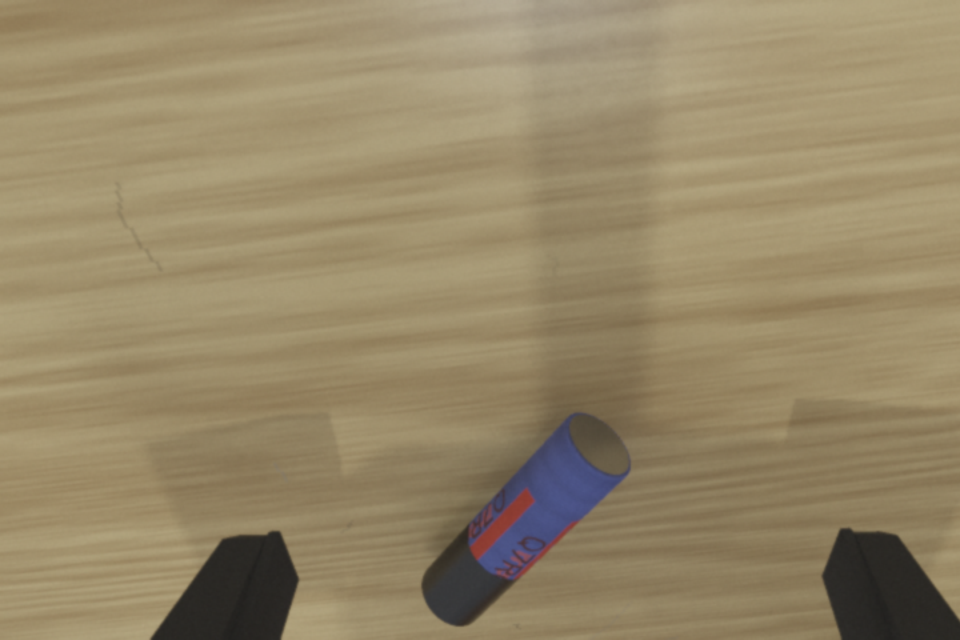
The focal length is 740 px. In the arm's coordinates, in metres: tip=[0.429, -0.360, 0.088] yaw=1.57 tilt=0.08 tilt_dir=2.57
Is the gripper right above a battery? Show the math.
Battery: pixel (526, 519)
Going straight down, the gripper lands at: (556, 461)
Offset right in the image ≈ -0.005 m
Offset up in the image ≈ -0.011 m
Image right, in the arm's axes = (cos(yaw), sin(yaw)) = (cos(1.57), sin(1.57)) = (0.001, 1.000)
Image up, in the arm's axes = (-sin(yaw), cos(yaw)) = (-1.000, 0.001)
Move = offset right * image right + offset up * image up = -0.005 * (0.001, 1.000) + (-0.011) * (-1.000, 0.001) = (0.011, -0.005) m
New position = tip + move = (0.429, -0.360) + (0.011, -0.005) = (0.440, -0.365) m
Length of the move = sqrt(0.011^2 + (-0.005)^2) = 0.012 m
Lined up (within 0.02 m)? 0.012 < 0.02, so yes
